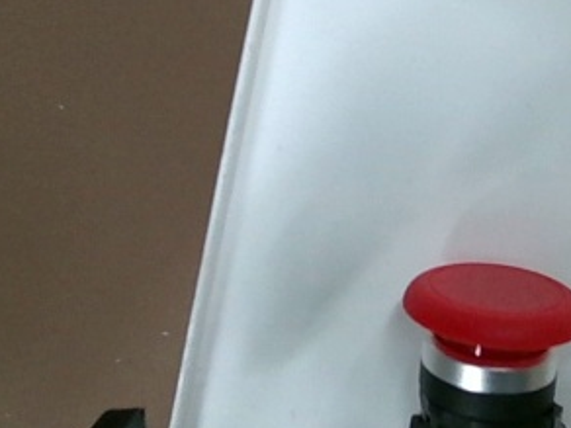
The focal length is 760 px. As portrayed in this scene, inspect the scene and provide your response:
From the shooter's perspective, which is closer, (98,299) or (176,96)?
(176,96)

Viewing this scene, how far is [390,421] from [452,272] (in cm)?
4.4

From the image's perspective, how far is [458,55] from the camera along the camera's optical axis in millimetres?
167

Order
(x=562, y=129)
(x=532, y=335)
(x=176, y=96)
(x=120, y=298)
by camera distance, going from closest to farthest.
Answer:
1. (x=532, y=335)
2. (x=562, y=129)
3. (x=176, y=96)
4. (x=120, y=298)

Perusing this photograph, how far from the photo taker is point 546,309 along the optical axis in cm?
15.0

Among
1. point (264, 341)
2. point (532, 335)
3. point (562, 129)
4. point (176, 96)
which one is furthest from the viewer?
point (176, 96)

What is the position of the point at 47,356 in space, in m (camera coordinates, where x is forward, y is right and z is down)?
(0.373, -0.105, 0.064)

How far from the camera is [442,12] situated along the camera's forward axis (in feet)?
0.542

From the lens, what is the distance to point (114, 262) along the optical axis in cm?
35.8

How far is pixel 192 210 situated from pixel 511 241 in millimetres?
196

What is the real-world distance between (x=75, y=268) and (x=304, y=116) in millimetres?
216

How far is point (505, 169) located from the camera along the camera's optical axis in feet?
0.560

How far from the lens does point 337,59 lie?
17.0cm

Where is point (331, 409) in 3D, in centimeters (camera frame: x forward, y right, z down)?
(19.0, 1.2, 4.7)

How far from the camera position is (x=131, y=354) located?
0.367 m

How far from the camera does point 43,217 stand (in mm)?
358

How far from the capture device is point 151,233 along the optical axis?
35.2 cm

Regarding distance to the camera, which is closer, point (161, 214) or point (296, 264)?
point (296, 264)

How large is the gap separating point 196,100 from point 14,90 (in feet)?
0.259

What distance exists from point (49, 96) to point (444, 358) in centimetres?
24.7

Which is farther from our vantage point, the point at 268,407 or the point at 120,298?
the point at 120,298

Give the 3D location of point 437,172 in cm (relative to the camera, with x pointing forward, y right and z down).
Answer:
(17.3, 3.5, -0.9)

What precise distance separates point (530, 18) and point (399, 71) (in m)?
0.032
